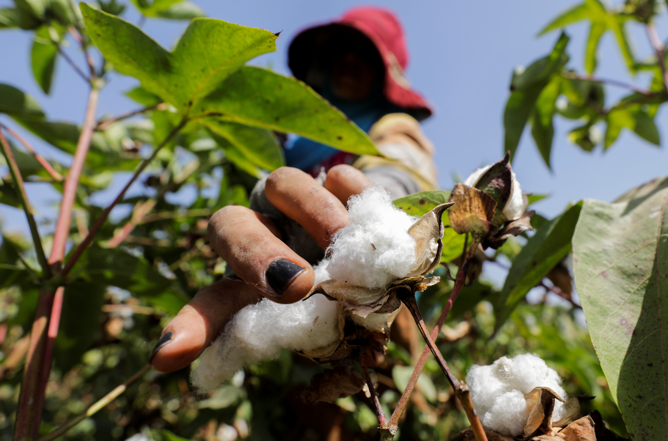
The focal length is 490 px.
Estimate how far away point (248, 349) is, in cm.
27.9
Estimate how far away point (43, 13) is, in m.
0.584
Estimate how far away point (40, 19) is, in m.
0.587
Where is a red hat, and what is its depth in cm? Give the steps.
Position in the image: (381, 43)
Endpoints: (302, 31), (432, 111)
Span in the image = sqrt((432 - 302)**2 + (111 - 31)**2) = 153 px
Physical span ~ 30.2 cm
Distance = focal length * physical span / span in the image = 490 * 30.2 / 153 = 96.7 cm
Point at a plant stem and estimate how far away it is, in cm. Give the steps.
Position in the image: (433, 336)
Endpoints: (391, 425), (476, 242)
Span in the image = sqrt((476 - 391)**2 + (425 - 242)**2) = 202 px
Physical span ~ 10.1 cm
Distance = focal length * physical span / span in the image = 490 * 10.1 / 202 = 24.5 cm
